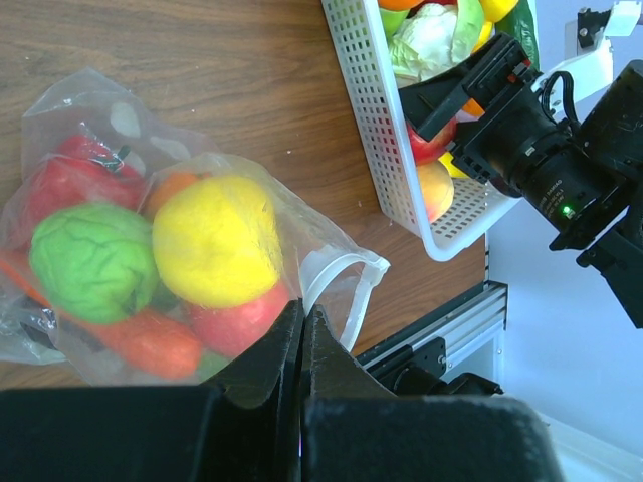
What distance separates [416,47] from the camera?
1.279ft

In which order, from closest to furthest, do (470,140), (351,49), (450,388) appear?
(470,140)
(351,49)
(450,388)

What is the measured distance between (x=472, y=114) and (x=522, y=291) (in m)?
0.453

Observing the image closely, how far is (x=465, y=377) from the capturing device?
519 millimetres

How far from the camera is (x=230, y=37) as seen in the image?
35.4cm

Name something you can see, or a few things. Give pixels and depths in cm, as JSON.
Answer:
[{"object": "pale zipper", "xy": [324, 273], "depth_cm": 13.7}, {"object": "yellow fruit", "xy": [214, 241], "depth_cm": 23.3}]

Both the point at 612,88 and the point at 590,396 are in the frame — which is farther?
the point at 590,396

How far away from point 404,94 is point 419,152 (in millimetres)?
60

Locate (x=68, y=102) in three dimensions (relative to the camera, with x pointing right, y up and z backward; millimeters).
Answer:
(-192, 105, -287)

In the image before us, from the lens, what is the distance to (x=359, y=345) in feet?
1.752

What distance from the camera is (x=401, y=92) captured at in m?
0.381

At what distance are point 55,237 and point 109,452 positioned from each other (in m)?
0.245

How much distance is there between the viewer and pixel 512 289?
0.735m

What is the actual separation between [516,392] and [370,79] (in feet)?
2.303

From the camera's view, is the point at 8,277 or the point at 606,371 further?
the point at 606,371

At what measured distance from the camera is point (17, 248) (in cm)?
24.8

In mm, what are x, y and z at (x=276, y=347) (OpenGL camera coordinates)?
(-12, -25, -96)

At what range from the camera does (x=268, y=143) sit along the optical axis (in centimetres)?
39.6
